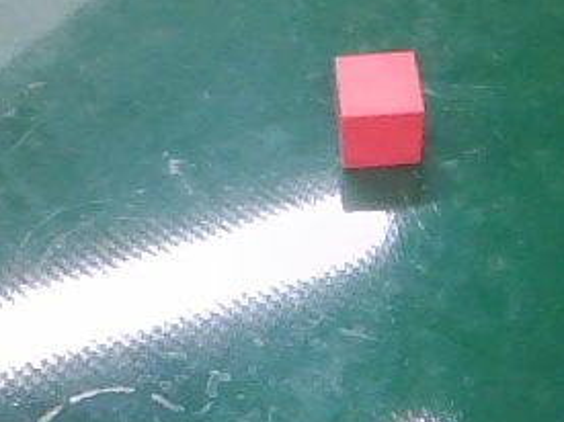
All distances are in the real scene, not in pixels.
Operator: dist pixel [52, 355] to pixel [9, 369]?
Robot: ~0.017 m
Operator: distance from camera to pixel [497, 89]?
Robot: ~0.470 m
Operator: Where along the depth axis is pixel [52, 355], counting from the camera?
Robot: ~0.398 m
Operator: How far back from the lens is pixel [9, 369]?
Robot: ~0.395 m
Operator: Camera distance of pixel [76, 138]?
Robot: ~0.465 m
